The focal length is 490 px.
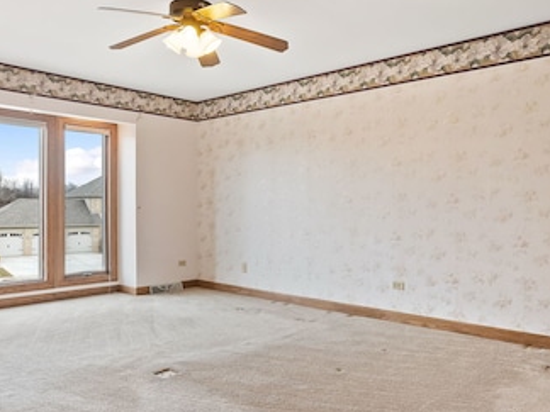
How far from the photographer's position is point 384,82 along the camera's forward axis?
5272mm

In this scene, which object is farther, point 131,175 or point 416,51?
point 131,175

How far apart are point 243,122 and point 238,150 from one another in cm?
37

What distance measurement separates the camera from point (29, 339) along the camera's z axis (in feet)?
13.9

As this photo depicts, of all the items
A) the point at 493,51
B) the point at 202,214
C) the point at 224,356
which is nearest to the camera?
the point at 224,356

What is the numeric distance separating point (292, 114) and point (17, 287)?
153 inches

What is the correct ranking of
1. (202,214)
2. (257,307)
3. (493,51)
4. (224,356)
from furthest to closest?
(202,214) → (257,307) → (493,51) → (224,356)

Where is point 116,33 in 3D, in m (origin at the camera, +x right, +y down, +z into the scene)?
(-1.39, -1.51, 4.32)

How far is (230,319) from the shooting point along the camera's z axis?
16.6 feet

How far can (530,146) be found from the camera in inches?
169

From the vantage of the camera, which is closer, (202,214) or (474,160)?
(474,160)

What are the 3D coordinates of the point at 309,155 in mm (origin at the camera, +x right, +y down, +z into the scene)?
(411, -607, 5917)

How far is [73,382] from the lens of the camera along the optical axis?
3.21m

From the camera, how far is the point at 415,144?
5.04 m

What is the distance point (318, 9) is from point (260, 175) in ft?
9.38

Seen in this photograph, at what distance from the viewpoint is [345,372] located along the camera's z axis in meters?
3.49

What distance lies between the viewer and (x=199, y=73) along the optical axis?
18.5 feet

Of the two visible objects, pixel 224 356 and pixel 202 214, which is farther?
pixel 202 214

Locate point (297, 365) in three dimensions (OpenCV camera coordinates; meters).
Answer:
(0.17, 1.18, 3.63)

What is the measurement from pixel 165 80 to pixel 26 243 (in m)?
2.58

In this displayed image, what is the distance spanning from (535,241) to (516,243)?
0.15 meters

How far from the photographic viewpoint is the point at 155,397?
297cm

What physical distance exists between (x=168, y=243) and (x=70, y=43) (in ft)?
10.0
